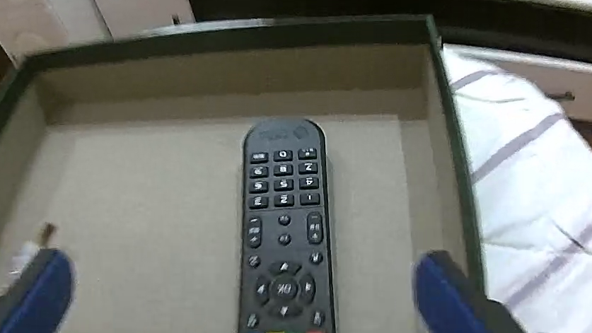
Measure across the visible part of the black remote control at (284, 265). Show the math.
Actual size ≈ 4.2 cm
Edges: (241, 265), (331, 265)
Size in pixels = 331 - 241 = 90 px
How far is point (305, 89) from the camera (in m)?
0.27
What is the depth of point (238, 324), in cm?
18.4
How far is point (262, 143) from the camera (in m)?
0.24
